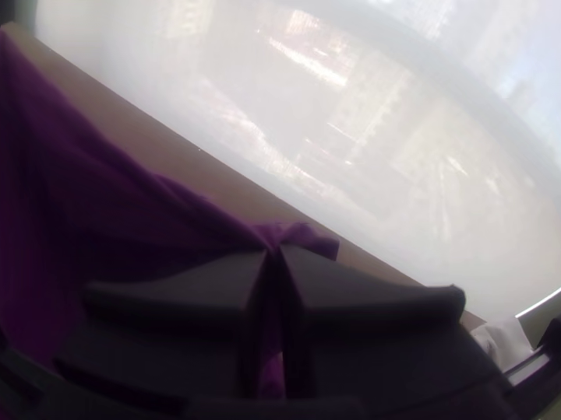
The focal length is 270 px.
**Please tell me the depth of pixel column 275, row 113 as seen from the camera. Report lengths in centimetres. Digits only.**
45.9

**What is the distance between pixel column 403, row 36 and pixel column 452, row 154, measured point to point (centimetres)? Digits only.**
19.8

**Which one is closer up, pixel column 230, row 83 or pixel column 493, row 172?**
pixel column 493, row 172

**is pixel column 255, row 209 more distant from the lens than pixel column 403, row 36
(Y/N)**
N.

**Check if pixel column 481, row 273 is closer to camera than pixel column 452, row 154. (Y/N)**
N.

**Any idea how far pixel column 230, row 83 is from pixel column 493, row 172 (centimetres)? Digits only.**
49.5

